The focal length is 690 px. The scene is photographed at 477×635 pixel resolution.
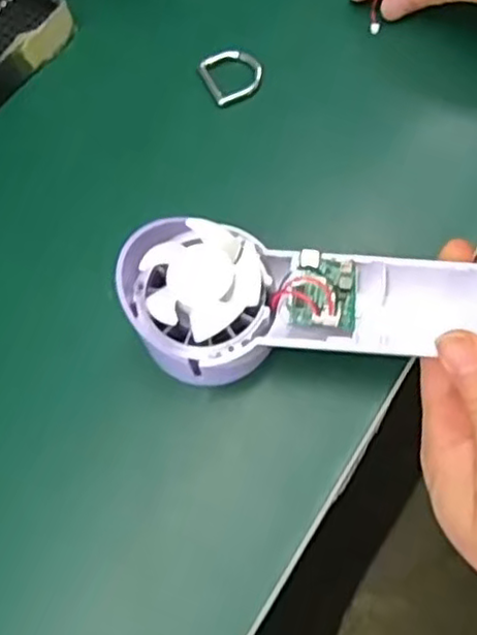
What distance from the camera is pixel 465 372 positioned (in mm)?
267

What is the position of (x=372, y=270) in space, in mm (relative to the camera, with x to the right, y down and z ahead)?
(58, -21, 296)

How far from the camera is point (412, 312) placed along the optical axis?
296mm

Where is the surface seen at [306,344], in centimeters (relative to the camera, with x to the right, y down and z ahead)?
(2.8, 0.9, 28.3)

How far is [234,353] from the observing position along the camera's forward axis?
28.5 centimetres

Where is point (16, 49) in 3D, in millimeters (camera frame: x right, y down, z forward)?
(-120, -145, 362)

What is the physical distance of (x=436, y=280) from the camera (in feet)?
0.960

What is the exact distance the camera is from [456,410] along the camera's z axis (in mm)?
282

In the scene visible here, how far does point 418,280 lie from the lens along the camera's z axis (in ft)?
0.963

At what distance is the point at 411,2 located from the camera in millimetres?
367

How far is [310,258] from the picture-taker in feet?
0.962

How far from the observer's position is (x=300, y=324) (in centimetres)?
28.8
